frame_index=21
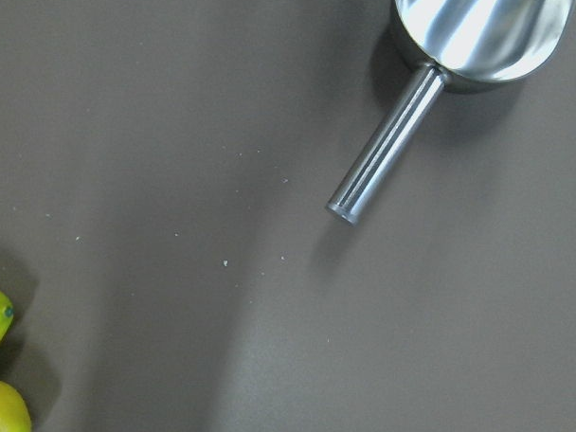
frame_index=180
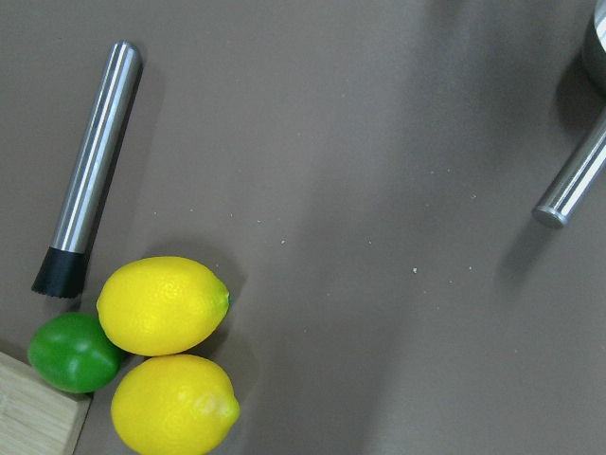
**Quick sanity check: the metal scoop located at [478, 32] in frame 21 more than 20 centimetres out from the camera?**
Yep.

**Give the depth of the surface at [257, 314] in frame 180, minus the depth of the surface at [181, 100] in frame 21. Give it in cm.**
4.4 centimetres.

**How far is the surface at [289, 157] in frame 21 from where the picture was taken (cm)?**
28.0 centimetres.

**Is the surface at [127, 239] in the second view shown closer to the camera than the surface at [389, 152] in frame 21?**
Nope.

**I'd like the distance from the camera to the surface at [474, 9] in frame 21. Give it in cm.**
25.2 centimetres.

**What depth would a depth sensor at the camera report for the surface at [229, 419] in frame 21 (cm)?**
28.7 centimetres.

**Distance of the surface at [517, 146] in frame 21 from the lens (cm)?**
27.6 centimetres.

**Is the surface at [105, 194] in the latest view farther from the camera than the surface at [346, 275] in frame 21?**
Yep.

